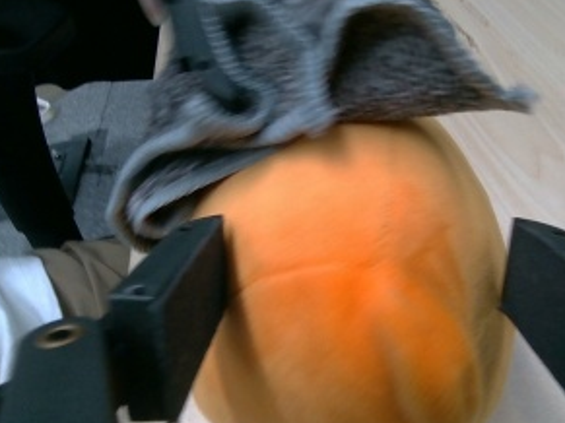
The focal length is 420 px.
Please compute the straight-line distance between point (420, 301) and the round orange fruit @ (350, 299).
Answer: 1.6 cm
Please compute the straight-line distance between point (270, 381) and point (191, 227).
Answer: 3.5 cm
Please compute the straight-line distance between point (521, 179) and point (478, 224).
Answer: 16.8 cm
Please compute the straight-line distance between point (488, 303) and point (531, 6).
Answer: 37.5 cm
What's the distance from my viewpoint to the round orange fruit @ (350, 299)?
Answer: 9.6 cm
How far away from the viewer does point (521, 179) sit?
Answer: 23.2 cm
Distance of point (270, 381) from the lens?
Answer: 8.4 cm
